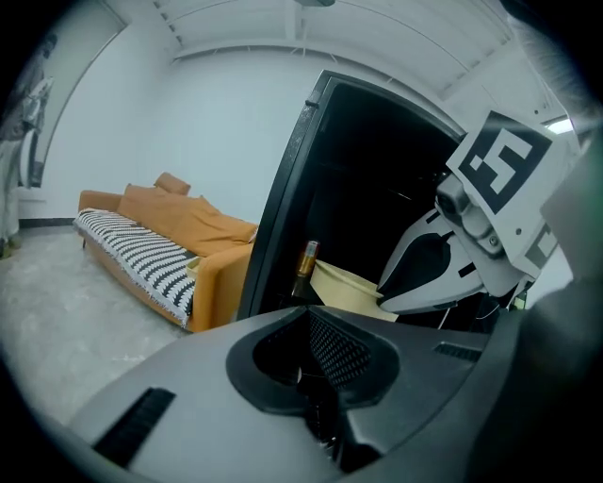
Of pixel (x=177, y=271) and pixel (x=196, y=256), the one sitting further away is pixel (x=196, y=256).
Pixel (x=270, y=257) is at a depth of 0.195 meters.
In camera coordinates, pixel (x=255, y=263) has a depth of 0.196 meters.
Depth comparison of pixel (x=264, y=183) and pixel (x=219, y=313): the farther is pixel (x=264, y=183).
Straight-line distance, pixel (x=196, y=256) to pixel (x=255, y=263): 0.720 meters.
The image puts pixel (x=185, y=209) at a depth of 0.771 meters.
